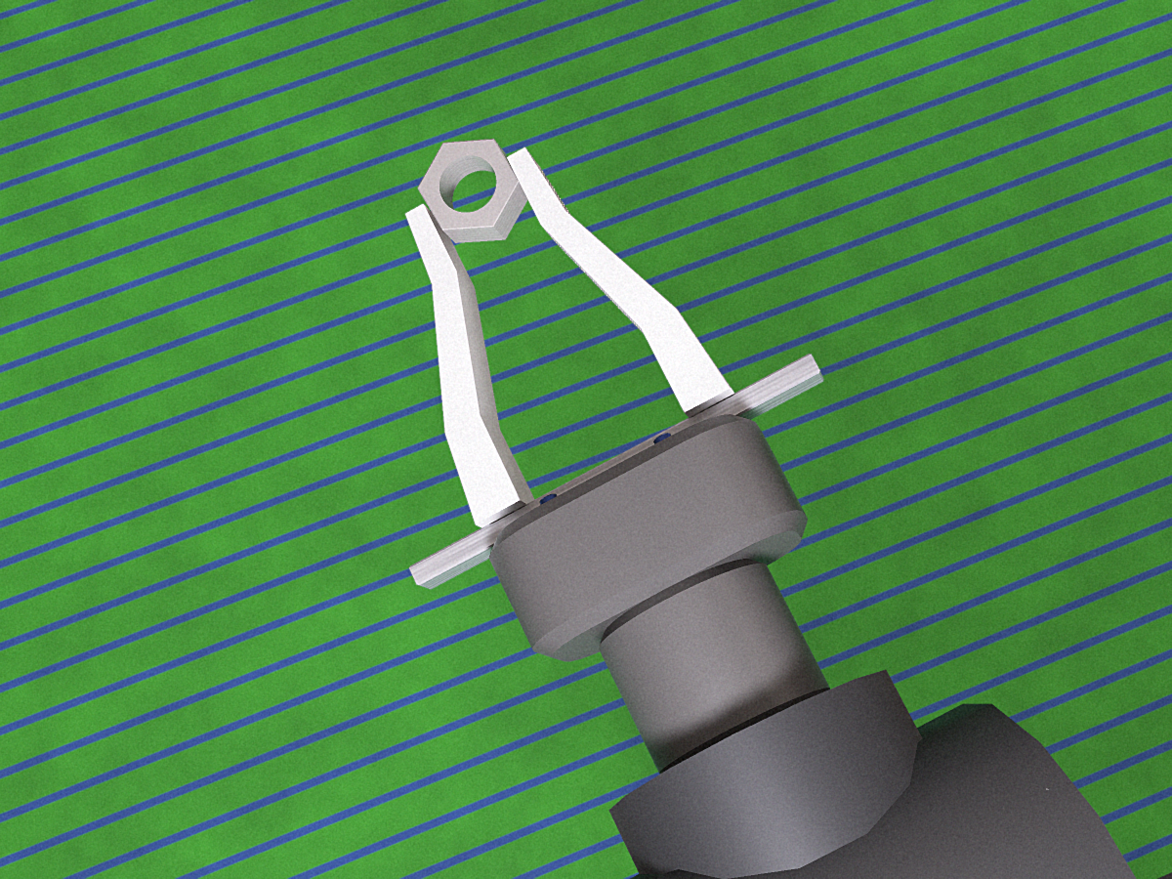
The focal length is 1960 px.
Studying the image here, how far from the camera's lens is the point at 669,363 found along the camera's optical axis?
52.3 cm

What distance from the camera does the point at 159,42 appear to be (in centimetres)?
167.3

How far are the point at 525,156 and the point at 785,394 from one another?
0.323ft

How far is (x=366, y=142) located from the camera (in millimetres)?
1644

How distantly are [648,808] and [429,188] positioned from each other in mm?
185

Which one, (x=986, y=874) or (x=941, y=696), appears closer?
(x=986, y=874)

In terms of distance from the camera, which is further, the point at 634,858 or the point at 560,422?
the point at 560,422

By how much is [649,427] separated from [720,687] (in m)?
1.073

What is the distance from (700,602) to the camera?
49.8 centimetres

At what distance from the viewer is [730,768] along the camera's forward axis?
1.552 ft

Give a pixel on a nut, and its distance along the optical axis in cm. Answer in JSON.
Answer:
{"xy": [452, 171], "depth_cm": 55.7}

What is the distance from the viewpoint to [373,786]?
1.464 metres

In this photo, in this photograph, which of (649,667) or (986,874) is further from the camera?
(649,667)

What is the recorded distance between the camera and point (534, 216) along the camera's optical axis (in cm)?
162.4

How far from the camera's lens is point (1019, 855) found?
17.96 inches

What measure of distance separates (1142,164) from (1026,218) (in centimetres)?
11.3

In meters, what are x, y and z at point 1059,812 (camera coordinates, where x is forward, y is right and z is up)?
(0.462, 0.111, -0.088)

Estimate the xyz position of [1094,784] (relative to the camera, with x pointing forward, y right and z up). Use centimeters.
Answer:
(147.3, 38.1, -25.9)
